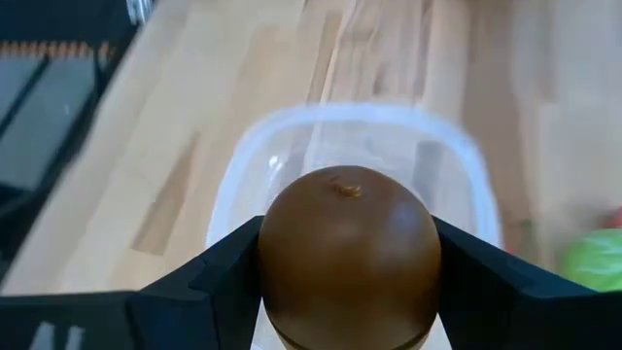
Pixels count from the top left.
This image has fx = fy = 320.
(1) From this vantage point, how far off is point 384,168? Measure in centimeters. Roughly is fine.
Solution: 24cm
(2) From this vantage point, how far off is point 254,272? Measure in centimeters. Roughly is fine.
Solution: 8cm
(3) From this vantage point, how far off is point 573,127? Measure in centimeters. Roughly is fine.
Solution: 23cm
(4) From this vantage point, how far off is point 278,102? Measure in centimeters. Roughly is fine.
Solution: 28cm
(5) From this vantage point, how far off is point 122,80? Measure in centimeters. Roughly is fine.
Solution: 32cm
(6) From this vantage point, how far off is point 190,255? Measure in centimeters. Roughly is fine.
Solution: 24cm
